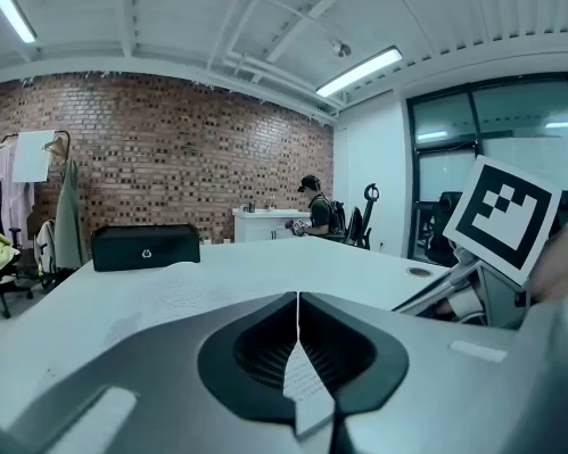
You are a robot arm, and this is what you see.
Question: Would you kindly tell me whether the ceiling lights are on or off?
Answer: The ceiling lights are on.

Question: In this image, is pixel (373, 126) over 5 meters away from the camera? Yes or no?
Answer: no

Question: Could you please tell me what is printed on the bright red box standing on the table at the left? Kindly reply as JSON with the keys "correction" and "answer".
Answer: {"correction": "The box is black, not bright red.", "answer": "A small white logo"}

Question: From the camera, how far is the page at (191, 290)?
Answer: Close to 0.26 meters.

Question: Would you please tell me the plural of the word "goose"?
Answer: Geese

Question: So how far away from us is pixel (339, 175) in this picture?
Answer: Around 2.81 meters.

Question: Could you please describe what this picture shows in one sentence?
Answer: A gripper is holding a piece of paper over a white table in a room with a brick wall, where a person in a cap is visible in the background and a black-and-white square marker is on the right.

Question: Estimate depth: pixel (246, 204).
Answer: The camera is 2.20 meters from pixel (246, 204).

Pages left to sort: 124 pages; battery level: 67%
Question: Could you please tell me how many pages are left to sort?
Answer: 124 pages

